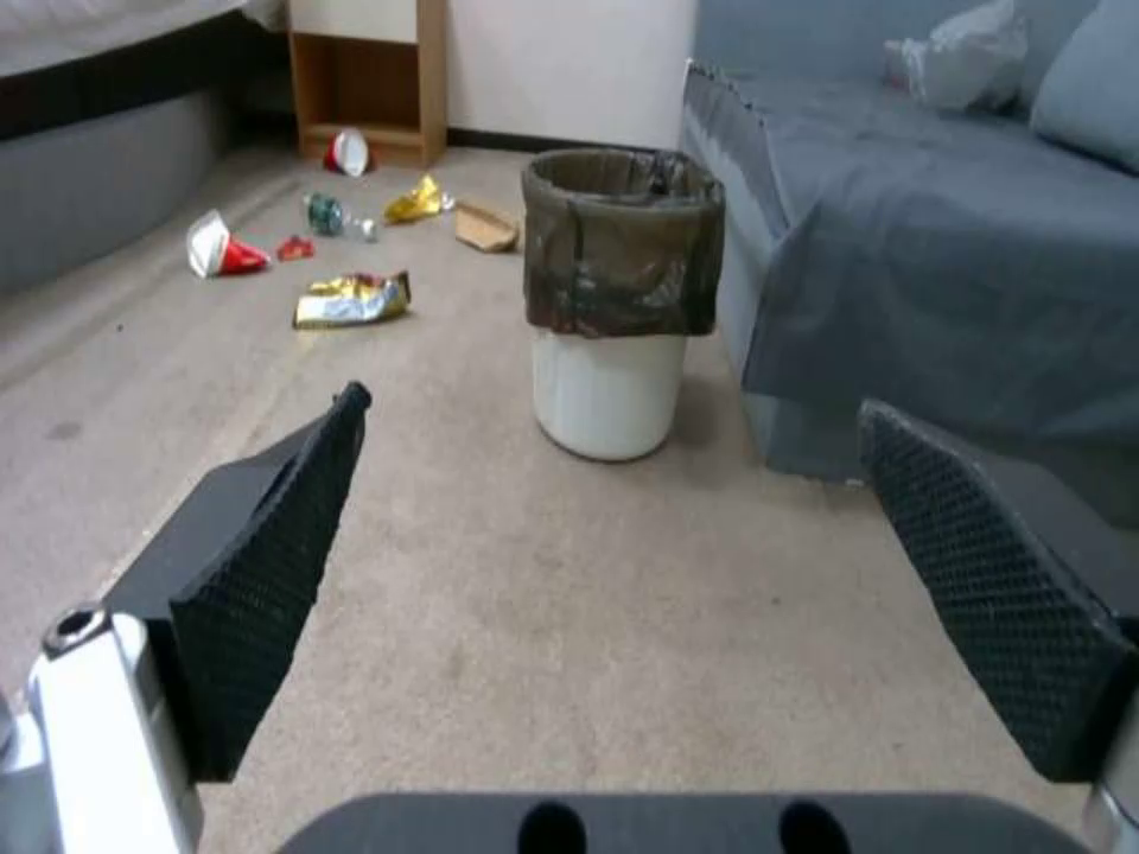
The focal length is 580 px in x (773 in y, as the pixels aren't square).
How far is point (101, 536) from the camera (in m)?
0.578
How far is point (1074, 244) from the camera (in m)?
0.582
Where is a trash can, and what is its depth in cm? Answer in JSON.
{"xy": [623, 223], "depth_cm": 61.3}
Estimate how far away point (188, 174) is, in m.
1.351
